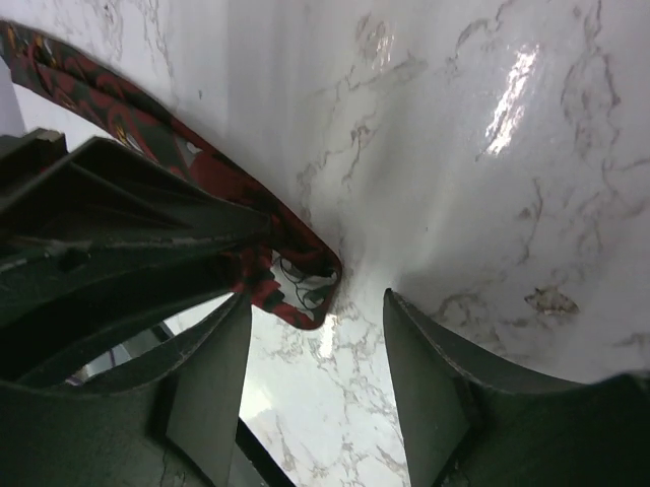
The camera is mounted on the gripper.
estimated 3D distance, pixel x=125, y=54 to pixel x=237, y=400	0.249 meters
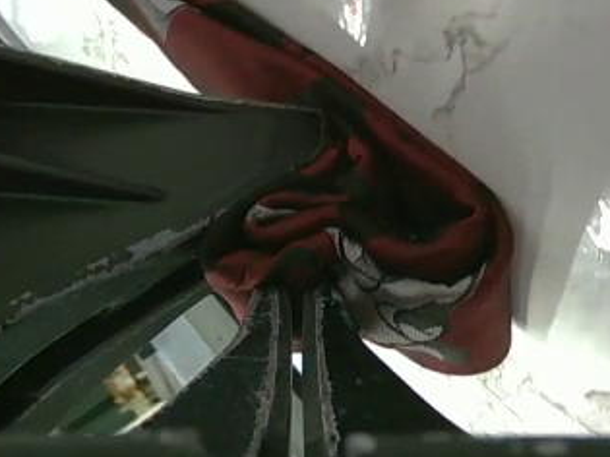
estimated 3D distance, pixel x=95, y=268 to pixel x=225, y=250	0.026 meters
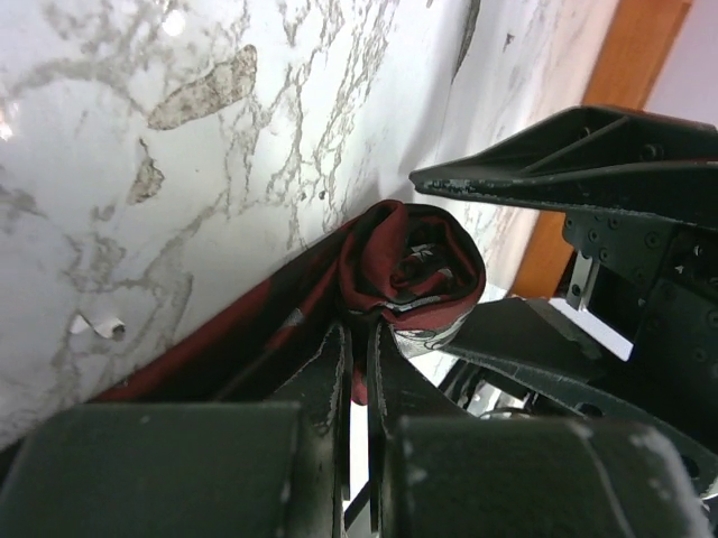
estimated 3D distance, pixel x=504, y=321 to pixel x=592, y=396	0.046 meters
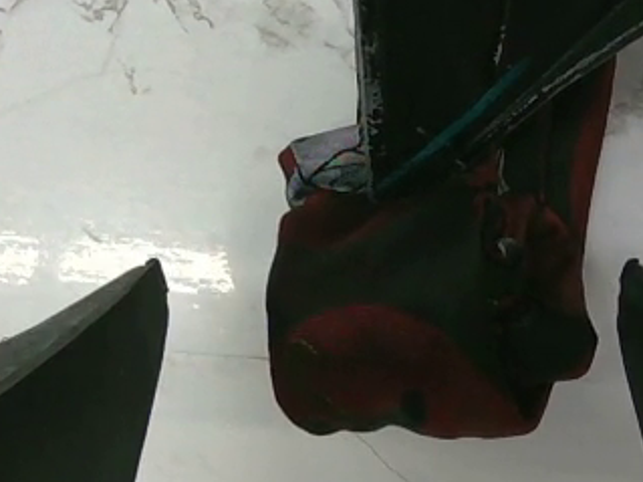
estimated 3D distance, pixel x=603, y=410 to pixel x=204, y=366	0.095 meters
